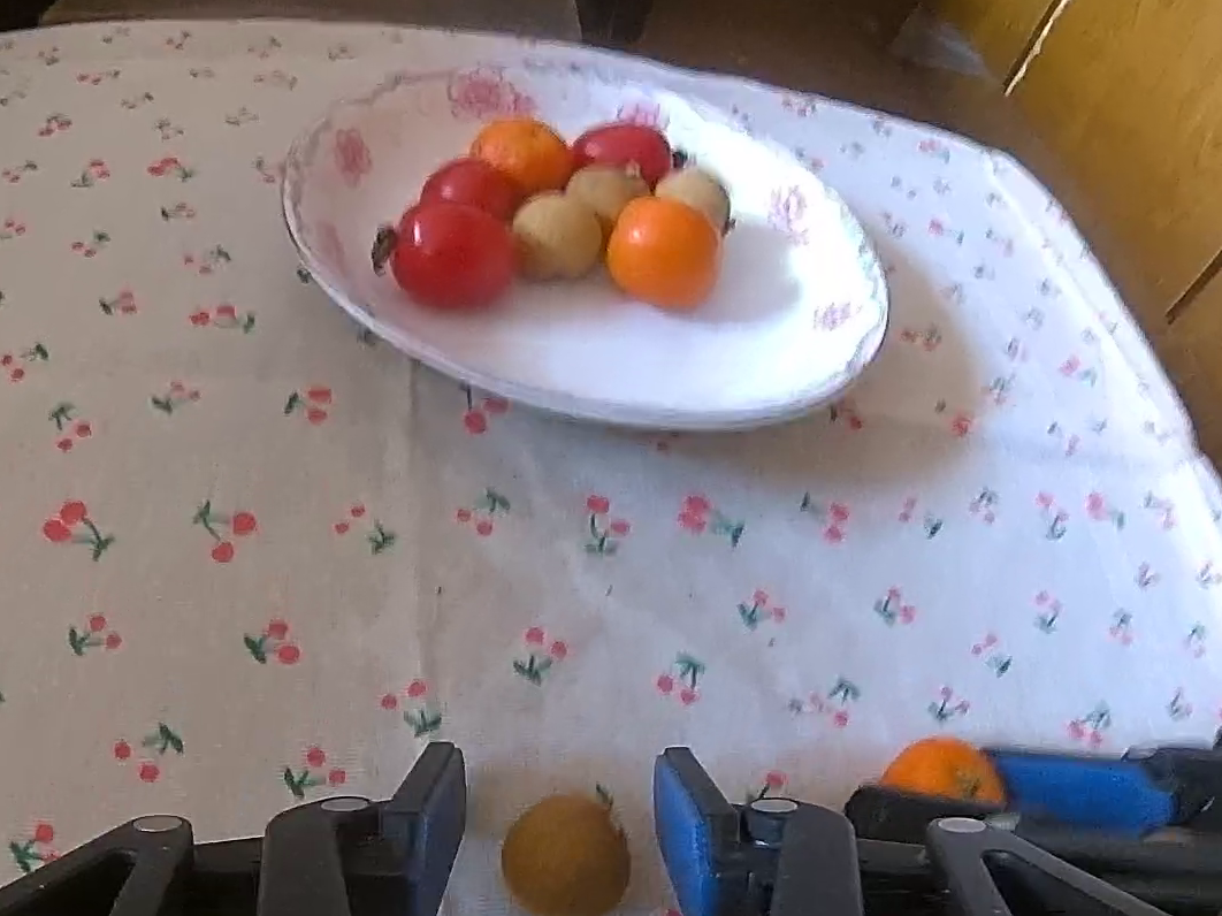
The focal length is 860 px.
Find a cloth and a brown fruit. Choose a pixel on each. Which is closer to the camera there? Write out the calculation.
Cloth: pixel (109, 482), depth ≈ 18.7 cm
Brown fruit: pixel (566, 859), depth ≈ 15.3 cm
Depths: 15.3 < 18.7
Closer to the camera: brown fruit
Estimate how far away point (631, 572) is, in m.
0.21
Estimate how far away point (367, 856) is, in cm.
10.3
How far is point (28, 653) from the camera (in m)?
0.16
